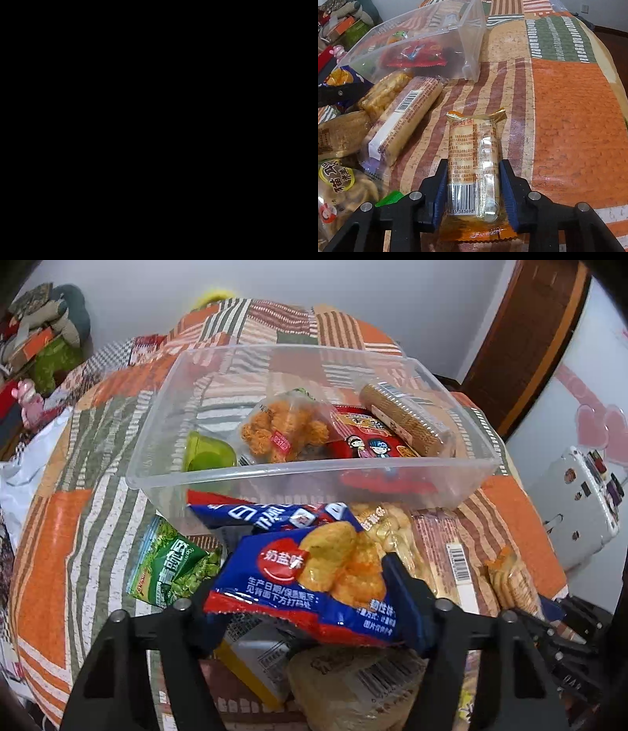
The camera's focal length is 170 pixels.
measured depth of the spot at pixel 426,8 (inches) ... 9.8
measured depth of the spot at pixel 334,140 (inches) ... 4.6
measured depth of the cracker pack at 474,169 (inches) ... 4.0
